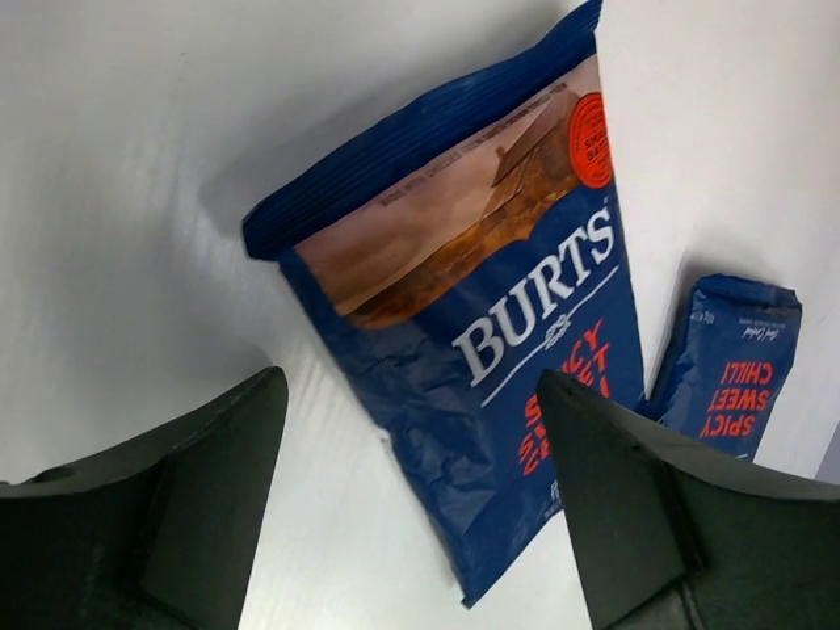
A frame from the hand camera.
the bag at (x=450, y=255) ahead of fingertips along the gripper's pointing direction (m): 0.021
